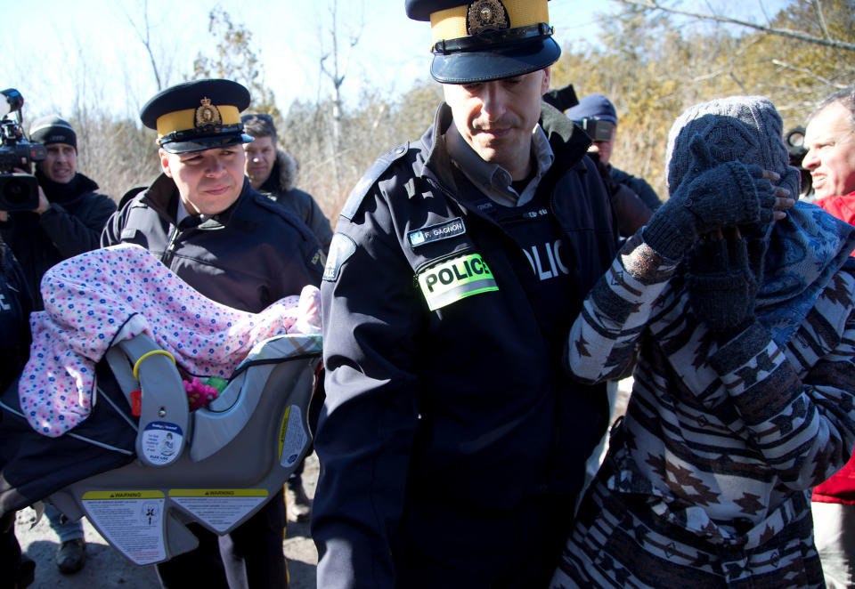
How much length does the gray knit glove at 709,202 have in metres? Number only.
0.20
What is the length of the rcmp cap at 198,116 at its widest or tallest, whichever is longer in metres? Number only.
0.27
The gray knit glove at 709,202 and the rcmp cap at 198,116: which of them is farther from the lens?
rcmp cap
